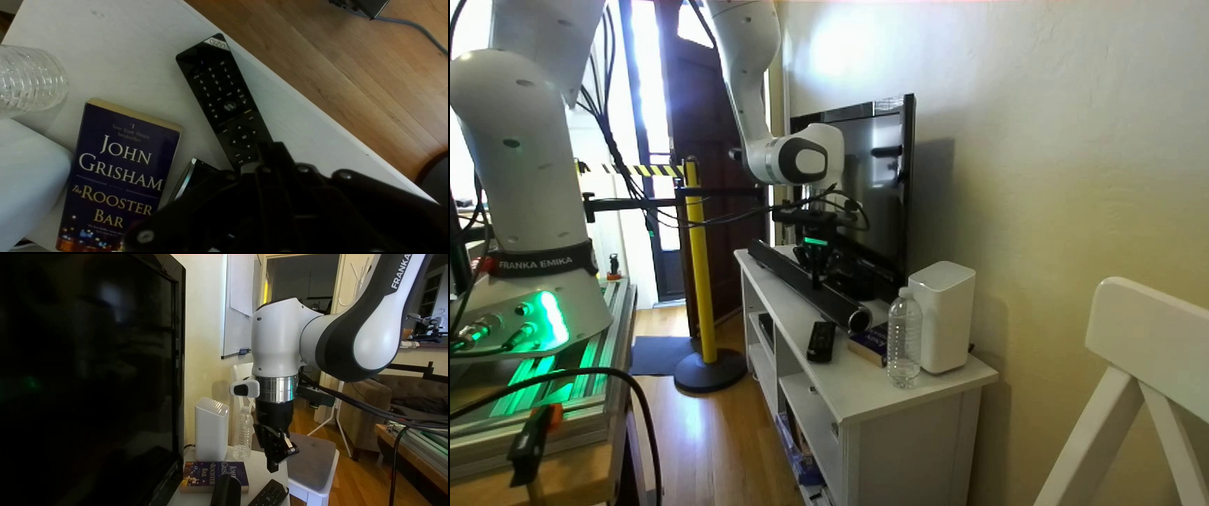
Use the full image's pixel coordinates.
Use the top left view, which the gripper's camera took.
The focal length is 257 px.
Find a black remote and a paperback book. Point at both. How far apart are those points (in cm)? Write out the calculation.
Black remote: at (226, 101), depth: about 27.3 cm
Paperback book: at (119, 167), depth: about 28.6 cm
Gap in the image plane: about 13.9 cm
Depth gap = 28.6 - 27.3 = 1.3 cm
Distance = sqrt(gap in the image plane^2 + depth gap^2) = sqrt(13.9^2 + 1.3^2) = 14.0 cm
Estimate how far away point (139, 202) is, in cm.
29.8
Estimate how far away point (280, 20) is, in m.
0.891
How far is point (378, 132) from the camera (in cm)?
99.4
